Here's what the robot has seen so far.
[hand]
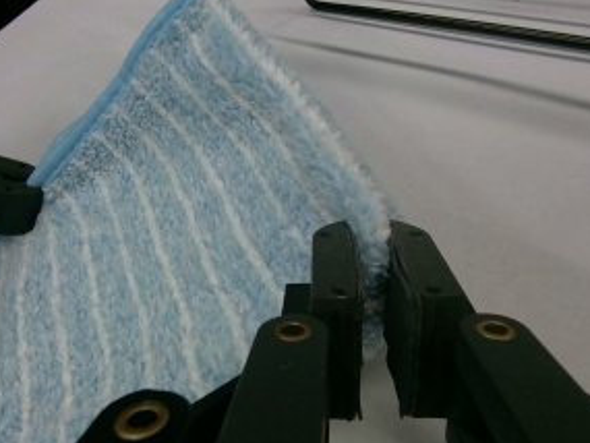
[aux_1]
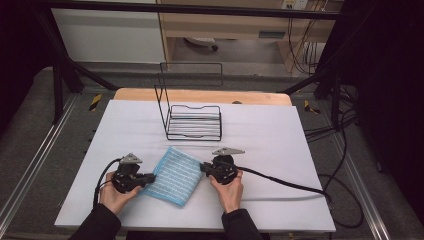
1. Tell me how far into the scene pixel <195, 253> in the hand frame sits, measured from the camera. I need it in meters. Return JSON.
{"answer_m": 0.172}
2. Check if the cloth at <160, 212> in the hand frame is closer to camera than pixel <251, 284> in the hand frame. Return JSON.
{"answer": false}
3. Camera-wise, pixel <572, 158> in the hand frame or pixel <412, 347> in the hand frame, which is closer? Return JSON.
{"answer": "pixel <412, 347> in the hand frame"}
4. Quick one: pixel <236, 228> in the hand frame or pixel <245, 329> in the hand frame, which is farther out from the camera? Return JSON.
{"answer": "pixel <236, 228> in the hand frame"}
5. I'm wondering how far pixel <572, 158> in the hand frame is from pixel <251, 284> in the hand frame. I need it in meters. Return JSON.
{"answer_m": 0.112}
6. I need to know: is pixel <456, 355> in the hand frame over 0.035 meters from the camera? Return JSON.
{"answer": true}
